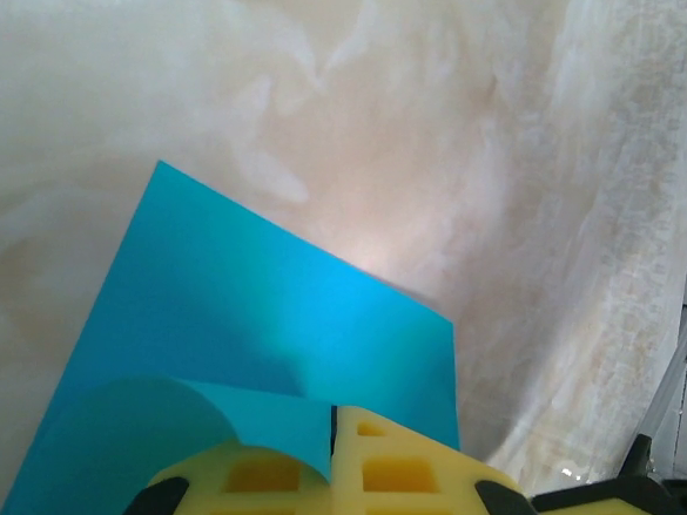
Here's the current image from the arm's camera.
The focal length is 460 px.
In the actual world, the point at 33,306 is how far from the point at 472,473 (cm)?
Just about 6.8 cm.
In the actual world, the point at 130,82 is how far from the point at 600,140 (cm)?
Just about 22.4 cm.
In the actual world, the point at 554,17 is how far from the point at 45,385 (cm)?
Just about 19.2 cm.
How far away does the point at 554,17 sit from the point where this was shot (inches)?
Approximately 6.7 in.
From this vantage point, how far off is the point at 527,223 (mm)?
I'd say 182 mm.
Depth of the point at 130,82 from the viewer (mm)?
70 mm from the camera.
